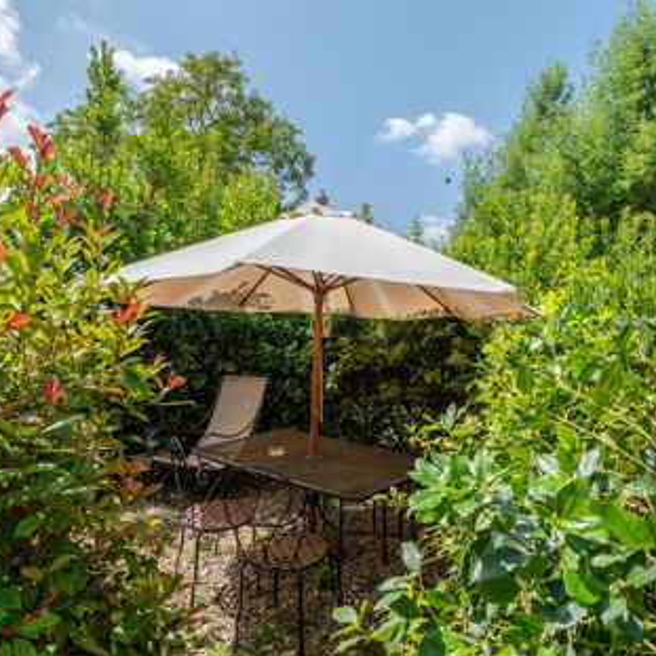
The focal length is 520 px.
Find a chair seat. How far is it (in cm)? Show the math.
Location: (287, 551)
Opposite edges: (245, 553), (328, 547)
Apparent span = sqrt((328 - 245)^2 + (553 - 547)^2) = 83 px
Real span ≈ 43.2 cm
Depth = focal length * real span / apparent span = 520 * 43.2 / 83 = 270.7 cm
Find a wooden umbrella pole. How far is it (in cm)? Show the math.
Location: (317, 368)
Opposite edges: (313, 456), (319, 275)
Apparent span = sqrt((319 - 313)^2 + (456 - 275)^2) = 181 px
Real span ≈ 122.3 cm
Depth = focal length * real span / apparent span = 520 * 122.3 / 181 = 351.4 cm
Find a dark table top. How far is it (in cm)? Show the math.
Location: (319, 469)
Opposite edges: (197, 450), (406, 475)
Apparent span = sqrt((406 - 197)^2 + (475 - 450)^2) = 210 px
Real span ≈ 130.2 cm
Depth = focal length * real span / apparent span = 520 * 130.2 / 210 = 322.4 cm
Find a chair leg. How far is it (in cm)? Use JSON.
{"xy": [300, 619], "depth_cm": 256.5}
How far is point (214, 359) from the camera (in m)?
5.038
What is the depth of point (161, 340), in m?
4.884
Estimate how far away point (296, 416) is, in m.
5.158
